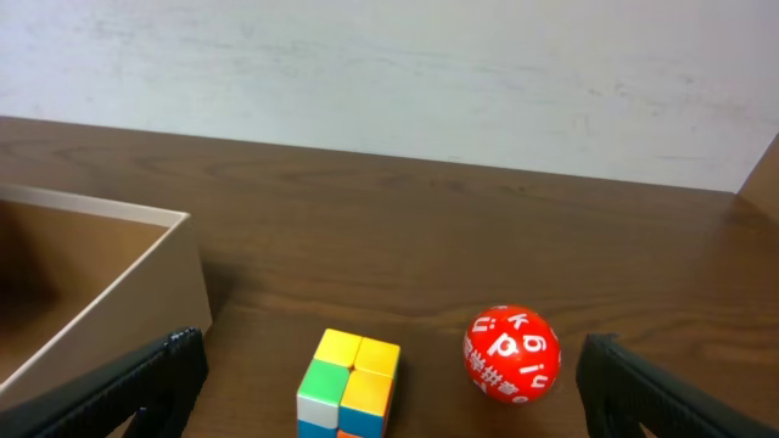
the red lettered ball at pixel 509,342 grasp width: 5.9 cm.
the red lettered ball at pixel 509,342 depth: 24.4 cm.
